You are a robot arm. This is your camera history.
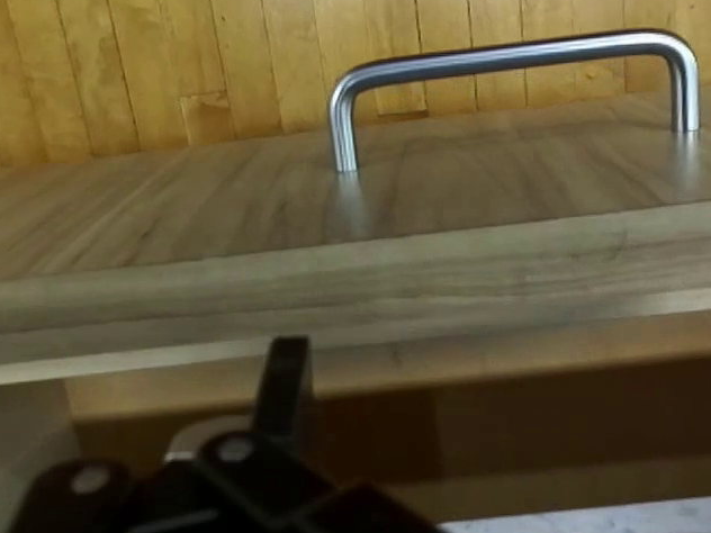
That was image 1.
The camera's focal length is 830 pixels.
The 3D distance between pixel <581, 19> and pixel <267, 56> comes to 36 cm.
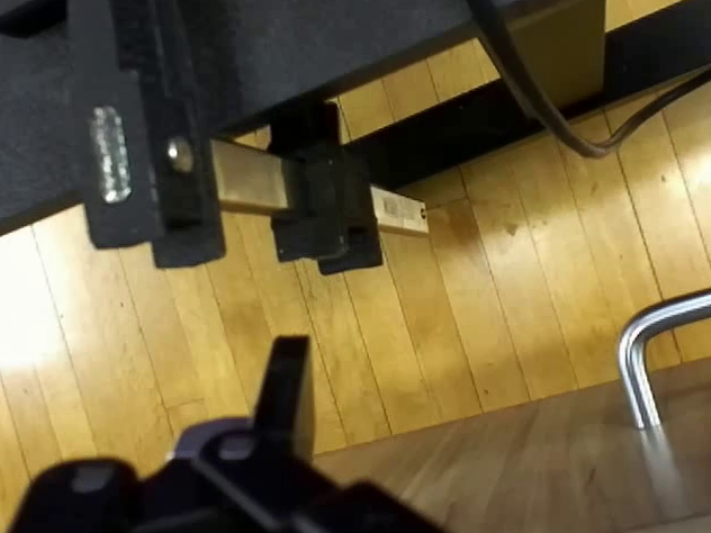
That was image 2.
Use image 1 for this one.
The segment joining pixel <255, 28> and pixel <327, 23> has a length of 8 cm.
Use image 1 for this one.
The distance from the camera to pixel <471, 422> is 31 cm.
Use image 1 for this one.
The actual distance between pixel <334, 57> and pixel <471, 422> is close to 72 cm.
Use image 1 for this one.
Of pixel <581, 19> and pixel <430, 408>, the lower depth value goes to pixel <430, 408>.
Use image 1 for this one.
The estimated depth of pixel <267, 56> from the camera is 96 cm.
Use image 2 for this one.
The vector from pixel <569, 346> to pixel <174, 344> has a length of 51 cm.
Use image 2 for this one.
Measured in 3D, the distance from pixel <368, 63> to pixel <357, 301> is 83 cm.
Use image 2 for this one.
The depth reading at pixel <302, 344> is 15 cm.
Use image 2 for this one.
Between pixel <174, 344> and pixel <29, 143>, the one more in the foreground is pixel <29, 143>.
